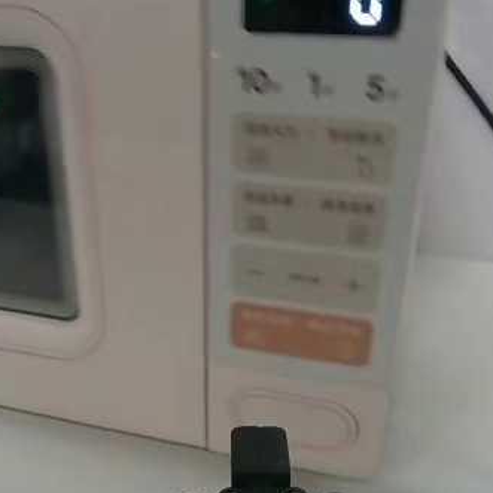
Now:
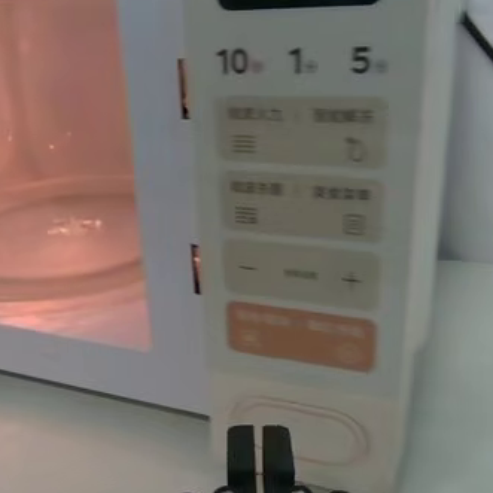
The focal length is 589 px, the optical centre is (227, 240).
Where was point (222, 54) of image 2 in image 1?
[243, 73]
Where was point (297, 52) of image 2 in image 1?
[315, 77]
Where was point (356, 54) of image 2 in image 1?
[371, 81]
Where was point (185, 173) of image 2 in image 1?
[198, 182]
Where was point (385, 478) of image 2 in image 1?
[369, 460]
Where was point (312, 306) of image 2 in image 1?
[313, 307]
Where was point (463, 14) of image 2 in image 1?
hidden
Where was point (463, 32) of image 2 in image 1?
hidden
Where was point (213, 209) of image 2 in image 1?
[225, 216]
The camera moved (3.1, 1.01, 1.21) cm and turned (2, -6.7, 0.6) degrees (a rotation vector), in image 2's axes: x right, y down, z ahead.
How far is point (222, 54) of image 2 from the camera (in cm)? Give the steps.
In image 1: (243, 73)
Lens distortion: small
Corrected for the turn = (243, 73) rotated by (-2, 6.7, -0.6) degrees = (310, 93)
Shift in x = 310 - 222 = 88 px
Pixels from centre = 310 - 227 = 83 px
Depth = (focal length × move right - pixels from centre × move ahead) / shift = (589 × 3.1 - 83 × 1.21) / 88 = (1825.9 - 100.43) / 88 = 1725.47 / 88 = 19.6 cm
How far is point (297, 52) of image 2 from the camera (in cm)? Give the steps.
In image 1: (315, 77)
Lens distortion: small
Corrected for the turn = (315, 77) rotated by (-2, 6.7, -0.6) degrees = (384, 94)
Shift in x = 384 - 297 = 87 px
Pixels from centre = 384 - 227 = 157 px
Depth = (focal length × move right - pixels from centre × move ahead) / shift = (589 × 3.1 - 157 × 1.21) / 87 = (1825.9 - 189.97) / 87 = 1635.93 / 87 = 18.8 cm
